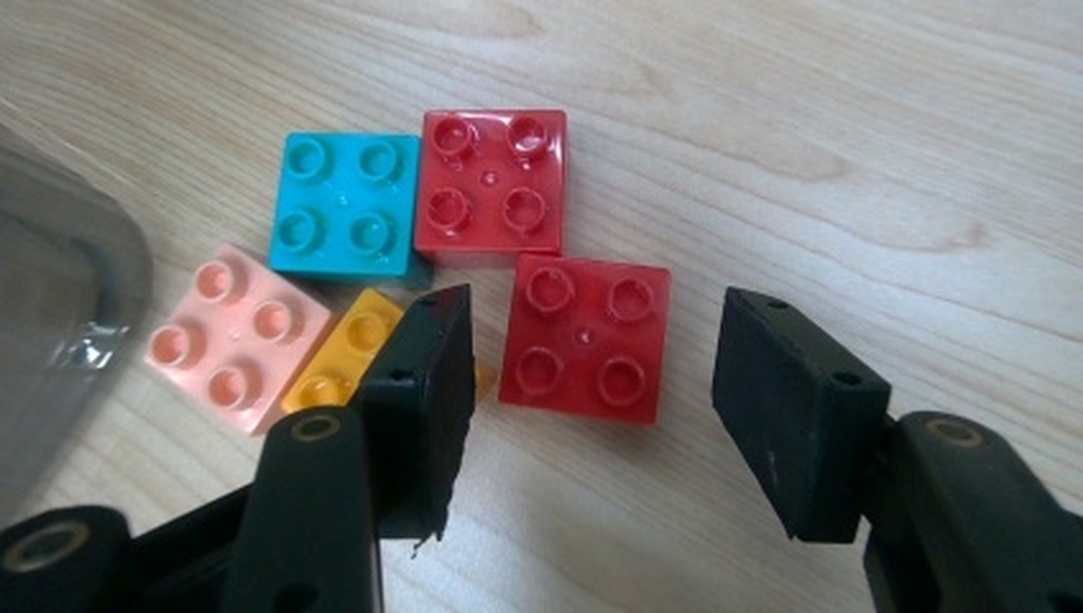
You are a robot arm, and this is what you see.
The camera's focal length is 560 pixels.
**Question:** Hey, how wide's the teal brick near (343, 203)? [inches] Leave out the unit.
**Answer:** 1.2

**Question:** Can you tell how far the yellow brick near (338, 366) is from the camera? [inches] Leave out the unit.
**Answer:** 4.5

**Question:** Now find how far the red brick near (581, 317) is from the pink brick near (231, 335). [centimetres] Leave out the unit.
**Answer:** 7.5

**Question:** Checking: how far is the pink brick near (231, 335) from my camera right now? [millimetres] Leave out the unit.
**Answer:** 118

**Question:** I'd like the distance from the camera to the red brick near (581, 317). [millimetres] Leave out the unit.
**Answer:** 109

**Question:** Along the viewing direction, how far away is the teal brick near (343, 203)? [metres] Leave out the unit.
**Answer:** 0.121

